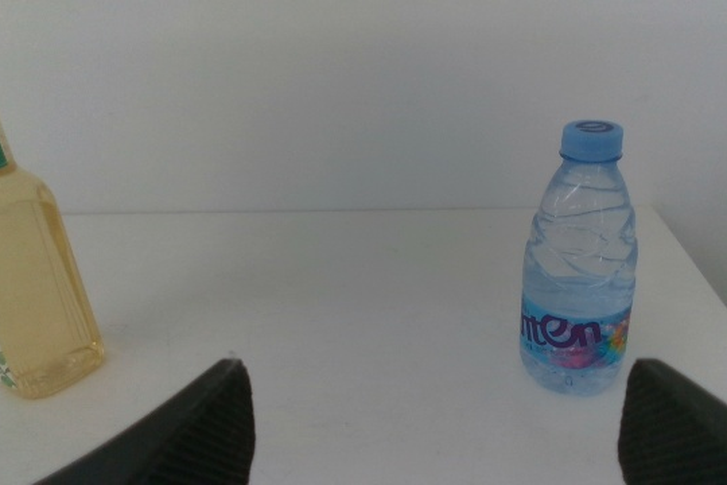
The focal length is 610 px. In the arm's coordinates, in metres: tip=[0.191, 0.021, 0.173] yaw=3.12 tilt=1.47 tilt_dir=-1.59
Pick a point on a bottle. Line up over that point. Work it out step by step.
Bottle: at (583, 247)
Spot straight below the gripper: below the picture
Gap right in the picture ≈ 0.090 m
Gap up in the picture ≈ 0.204 m
Picture right, in the arm's axes = (cos(yaw), sin(yaw)) = (cos(3.12), sin(3.12)) = (-1.000, 0.022)
Picture up, in the arm's axes = (-sin(yaw), cos(yaw)) = (-0.022, -1.000)
Move = gap right * picture right + gap up * picture up = 0.090 * (-1.000, 0.022) + 0.204 * (-0.022, -1.000) = (-0.094, -0.202) m
Goal = tip + move = (0.191, 0.021) + (-0.094, -0.202) = (0.097, -0.181) m
Distance to move = sqrt((-0.094)^2 + (-0.202)^2) = 0.223 m
Lined up before moving (within 0.02 m)? 0.223 >= 0.02, so no
